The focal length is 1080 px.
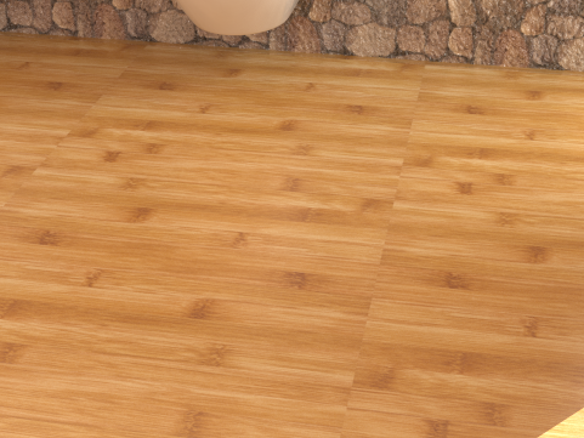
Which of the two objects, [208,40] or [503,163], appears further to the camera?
[208,40]

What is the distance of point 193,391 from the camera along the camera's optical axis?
179 centimetres

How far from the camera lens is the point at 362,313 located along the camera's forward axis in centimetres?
199

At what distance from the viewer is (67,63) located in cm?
308

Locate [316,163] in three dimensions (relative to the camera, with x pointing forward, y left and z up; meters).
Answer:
(2.53, -0.06, 0.13)

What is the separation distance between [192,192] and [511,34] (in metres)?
1.12

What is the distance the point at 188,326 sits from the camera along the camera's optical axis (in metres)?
1.95

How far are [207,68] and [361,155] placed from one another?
69cm

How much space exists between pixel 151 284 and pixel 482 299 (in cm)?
63

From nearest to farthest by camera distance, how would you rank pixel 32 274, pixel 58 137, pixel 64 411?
1. pixel 64 411
2. pixel 32 274
3. pixel 58 137

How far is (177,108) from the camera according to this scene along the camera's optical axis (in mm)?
2805

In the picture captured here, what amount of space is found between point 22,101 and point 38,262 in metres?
0.84

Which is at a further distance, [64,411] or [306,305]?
[306,305]

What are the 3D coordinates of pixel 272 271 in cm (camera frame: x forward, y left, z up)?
(212, 4, -10)

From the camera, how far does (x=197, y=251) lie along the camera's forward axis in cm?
218

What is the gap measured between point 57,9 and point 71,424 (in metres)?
1.81

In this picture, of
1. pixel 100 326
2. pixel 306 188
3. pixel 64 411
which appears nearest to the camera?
pixel 64 411

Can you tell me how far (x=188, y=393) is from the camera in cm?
179

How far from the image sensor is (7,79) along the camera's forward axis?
2977 mm

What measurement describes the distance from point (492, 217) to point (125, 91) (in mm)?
1117

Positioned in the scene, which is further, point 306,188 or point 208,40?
point 208,40

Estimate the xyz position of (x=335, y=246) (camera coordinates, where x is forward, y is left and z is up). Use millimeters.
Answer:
(2196, -89, -56)

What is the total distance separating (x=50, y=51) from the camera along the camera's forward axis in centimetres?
317
